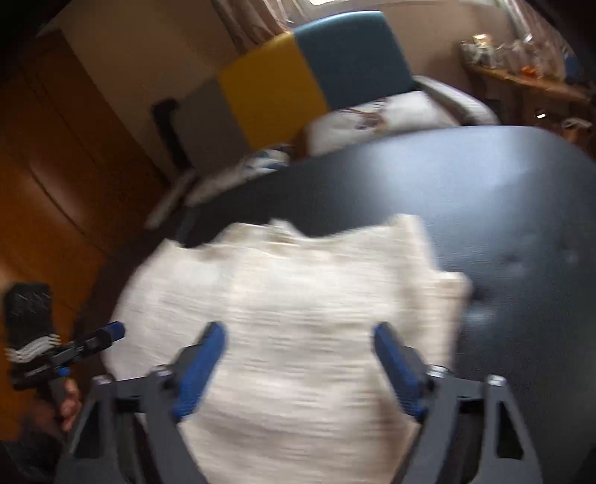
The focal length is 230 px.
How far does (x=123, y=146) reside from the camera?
3.746ft

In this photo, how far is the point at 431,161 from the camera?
0.848 ft

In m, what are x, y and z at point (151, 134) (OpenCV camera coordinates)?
(-1.007, -0.878, 1.198)

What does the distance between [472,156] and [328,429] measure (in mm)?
358

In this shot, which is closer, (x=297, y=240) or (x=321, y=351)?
(x=321, y=351)

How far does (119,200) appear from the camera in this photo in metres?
1.142

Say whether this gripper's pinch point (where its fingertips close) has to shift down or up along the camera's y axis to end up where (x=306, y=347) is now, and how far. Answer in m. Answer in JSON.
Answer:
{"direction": "down", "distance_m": 0.030}

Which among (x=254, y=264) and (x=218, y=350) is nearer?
(x=218, y=350)

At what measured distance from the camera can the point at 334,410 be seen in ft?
0.425

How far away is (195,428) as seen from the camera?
156mm

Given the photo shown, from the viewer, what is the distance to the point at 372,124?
58.4cm

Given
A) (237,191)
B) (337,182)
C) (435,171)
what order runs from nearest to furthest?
(435,171) < (337,182) < (237,191)

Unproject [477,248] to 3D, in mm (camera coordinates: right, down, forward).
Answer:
(165, -11, 162)

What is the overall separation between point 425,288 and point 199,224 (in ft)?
1.444

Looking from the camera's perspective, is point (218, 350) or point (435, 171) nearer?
point (218, 350)

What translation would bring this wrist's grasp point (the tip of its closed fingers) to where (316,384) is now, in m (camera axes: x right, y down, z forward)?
(0.013, 0.052, 0.017)

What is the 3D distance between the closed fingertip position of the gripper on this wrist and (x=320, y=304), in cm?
6.0

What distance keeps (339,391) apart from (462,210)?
0.691ft

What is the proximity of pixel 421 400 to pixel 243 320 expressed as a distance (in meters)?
0.176

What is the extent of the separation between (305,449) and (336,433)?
0.084 ft

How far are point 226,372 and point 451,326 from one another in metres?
0.189

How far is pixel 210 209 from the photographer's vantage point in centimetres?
48.2

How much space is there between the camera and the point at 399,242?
18.8 cm

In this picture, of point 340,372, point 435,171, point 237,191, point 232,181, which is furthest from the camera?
point 232,181

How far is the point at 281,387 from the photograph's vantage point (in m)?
0.156

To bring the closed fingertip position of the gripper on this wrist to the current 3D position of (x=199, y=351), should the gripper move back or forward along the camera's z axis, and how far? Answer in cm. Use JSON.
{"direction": "back", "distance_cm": 4.5}

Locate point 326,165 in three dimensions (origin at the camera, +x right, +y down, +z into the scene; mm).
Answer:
(53, -161, 369)
